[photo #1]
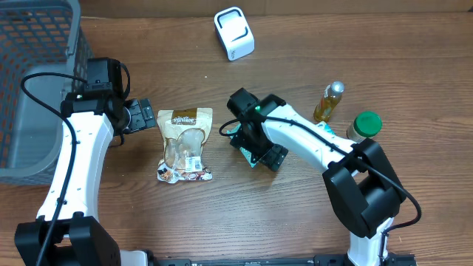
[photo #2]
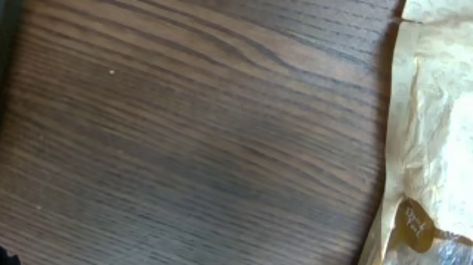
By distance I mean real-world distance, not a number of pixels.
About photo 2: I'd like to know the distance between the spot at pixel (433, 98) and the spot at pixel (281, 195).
Approximately 3.3 inches.
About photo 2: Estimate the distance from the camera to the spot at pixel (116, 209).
Approximately 9.5 inches.
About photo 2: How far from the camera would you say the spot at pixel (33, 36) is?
Approximately 8.9 inches.
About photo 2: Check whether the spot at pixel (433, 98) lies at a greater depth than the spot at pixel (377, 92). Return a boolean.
False
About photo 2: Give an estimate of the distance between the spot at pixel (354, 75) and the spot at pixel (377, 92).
Approximately 0.5 inches.
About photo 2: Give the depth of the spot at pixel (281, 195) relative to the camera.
Approximately 9.2 inches.
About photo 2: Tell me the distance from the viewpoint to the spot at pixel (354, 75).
Approximately 8.7 inches.
